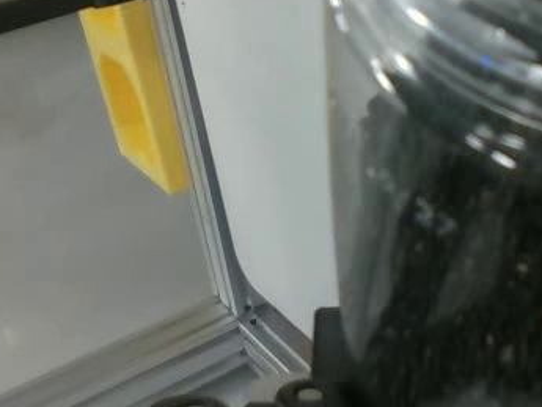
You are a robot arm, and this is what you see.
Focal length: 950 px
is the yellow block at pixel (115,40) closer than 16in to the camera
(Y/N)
N.

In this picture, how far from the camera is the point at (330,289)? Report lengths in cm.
66cm.

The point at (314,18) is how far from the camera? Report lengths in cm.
Maybe 52cm.

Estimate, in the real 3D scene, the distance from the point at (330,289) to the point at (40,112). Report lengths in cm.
About 106cm apart.

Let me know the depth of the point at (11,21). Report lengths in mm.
It's roughly 706mm from the lens.

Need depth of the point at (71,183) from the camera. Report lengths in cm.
Around 139cm.

